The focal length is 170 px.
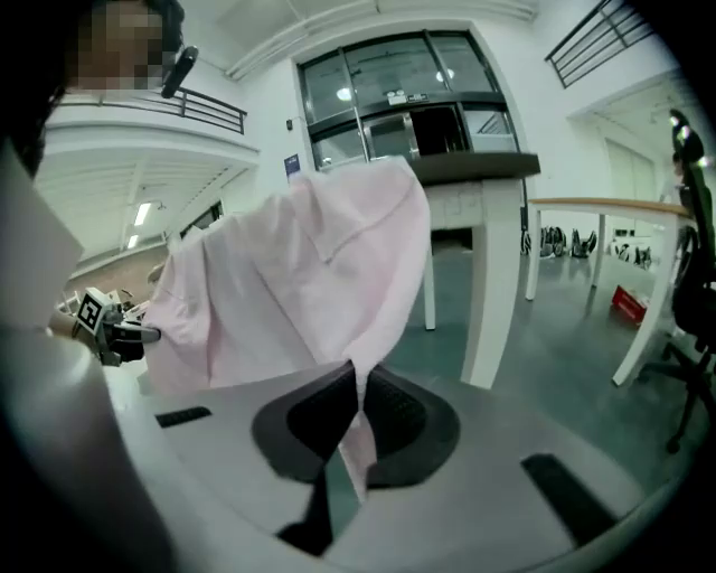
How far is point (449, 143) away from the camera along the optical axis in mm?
2347

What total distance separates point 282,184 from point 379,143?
1795mm

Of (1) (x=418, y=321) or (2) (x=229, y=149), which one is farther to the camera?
(2) (x=229, y=149)

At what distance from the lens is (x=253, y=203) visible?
2.873 metres

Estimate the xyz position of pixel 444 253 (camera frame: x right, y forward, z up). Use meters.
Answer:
(1.471, 2.738, 0.467)

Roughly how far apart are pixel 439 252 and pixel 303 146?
9.744 ft

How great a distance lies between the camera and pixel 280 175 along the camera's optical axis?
8.353 ft

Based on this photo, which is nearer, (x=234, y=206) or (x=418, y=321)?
(x=418, y=321)

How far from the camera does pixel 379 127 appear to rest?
2179 millimetres

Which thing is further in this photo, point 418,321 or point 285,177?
point 285,177

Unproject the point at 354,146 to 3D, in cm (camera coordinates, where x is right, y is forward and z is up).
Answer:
(-10.3, 243.7, 229.5)

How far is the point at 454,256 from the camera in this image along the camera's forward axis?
243.7 centimetres

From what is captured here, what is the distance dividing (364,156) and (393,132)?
0.618 meters

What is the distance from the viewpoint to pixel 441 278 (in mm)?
1831

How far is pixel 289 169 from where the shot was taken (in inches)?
97.53

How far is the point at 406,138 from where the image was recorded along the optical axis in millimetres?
2157

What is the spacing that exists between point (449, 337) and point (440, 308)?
1.187 feet

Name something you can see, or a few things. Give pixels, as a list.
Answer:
- pink cloth [303, 292]
